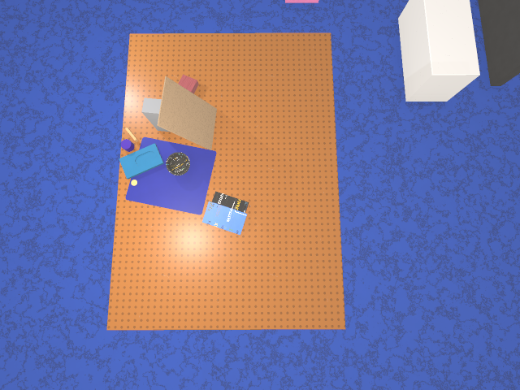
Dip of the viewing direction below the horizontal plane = 80°
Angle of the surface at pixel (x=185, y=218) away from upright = 90°
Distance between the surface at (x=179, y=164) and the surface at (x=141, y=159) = 6 inches
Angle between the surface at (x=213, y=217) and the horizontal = 12°
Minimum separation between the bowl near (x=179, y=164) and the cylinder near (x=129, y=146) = 6 inches
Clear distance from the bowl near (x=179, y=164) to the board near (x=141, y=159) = 1 inch
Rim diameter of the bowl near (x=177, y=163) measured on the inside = 3 inches
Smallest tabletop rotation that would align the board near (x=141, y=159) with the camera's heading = 65°
